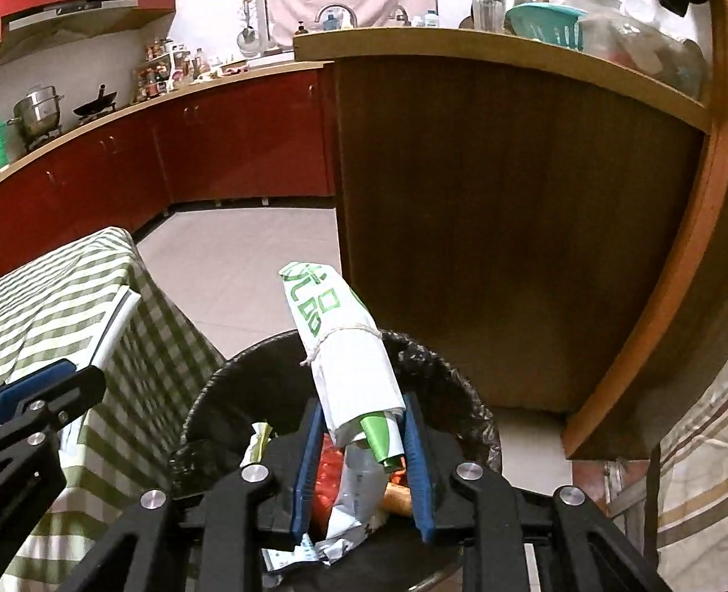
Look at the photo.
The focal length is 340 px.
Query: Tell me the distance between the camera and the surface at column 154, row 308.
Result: Approx. 0.333 metres
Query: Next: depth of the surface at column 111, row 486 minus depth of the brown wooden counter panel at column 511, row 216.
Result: Approx. -0.316 metres
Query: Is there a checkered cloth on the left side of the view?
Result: Yes, a green and white one.
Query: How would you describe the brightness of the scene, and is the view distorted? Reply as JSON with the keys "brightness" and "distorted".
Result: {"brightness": "well lit", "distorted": true}
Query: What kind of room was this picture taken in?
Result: It was taken in a kitchen with red cabinets and a pale floor.
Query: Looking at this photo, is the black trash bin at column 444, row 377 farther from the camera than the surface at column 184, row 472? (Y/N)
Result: Y
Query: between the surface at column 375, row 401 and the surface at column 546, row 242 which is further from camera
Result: The surface at column 546, row 242
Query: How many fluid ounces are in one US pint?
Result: 16 fluid ounces
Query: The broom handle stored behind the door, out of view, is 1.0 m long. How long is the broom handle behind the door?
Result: 1.0 m
